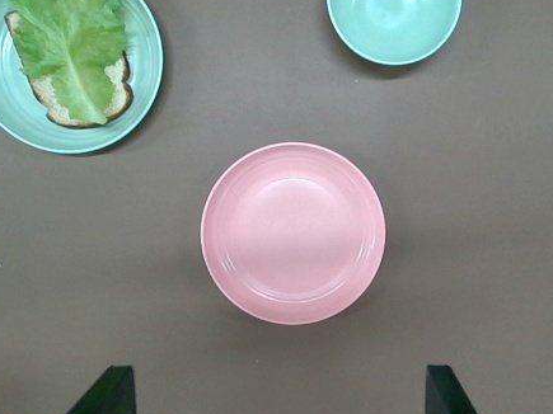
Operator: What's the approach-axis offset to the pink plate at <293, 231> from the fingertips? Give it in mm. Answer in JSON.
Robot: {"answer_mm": 385}
